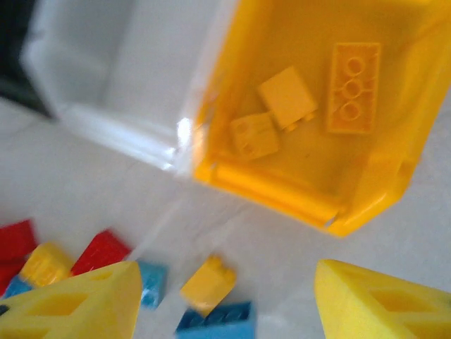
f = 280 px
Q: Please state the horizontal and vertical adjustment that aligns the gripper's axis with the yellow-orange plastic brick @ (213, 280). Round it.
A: left 1 cm and down 11 cm
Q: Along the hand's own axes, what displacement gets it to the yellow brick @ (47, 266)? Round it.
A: left 16 cm, down 12 cm and forward 12 cm
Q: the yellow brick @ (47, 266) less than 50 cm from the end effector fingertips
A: yes
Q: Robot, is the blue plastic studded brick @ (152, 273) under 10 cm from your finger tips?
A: no
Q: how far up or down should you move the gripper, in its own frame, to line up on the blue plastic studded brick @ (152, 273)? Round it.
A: down 11 cm
